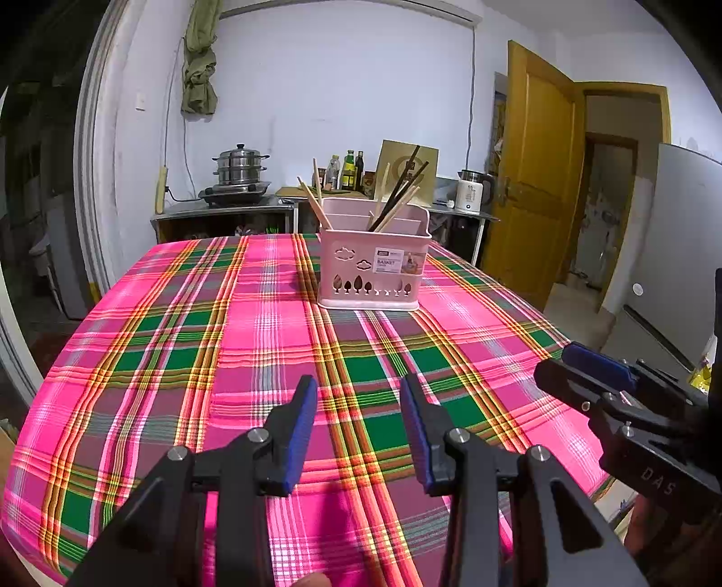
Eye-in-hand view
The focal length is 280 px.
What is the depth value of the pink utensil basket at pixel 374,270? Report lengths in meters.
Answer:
I'd estimate 0.36 meters.
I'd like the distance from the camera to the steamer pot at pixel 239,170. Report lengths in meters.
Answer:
Roughly 1.18 meters from the viewpoint.
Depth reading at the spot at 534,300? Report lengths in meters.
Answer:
About 1.88 meters.
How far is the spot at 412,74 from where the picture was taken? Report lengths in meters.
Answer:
About 1.27 meters.
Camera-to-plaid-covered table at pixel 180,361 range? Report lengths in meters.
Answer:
0.25 meters or so.
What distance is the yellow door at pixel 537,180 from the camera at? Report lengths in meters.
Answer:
The yellow door at pixel 537,180 sits about 1.36 meters away.
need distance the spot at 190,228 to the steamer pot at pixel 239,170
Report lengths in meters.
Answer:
Estimated: 0.41 meters.
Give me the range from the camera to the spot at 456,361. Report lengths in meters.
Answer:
Maybe 0.30 meters.
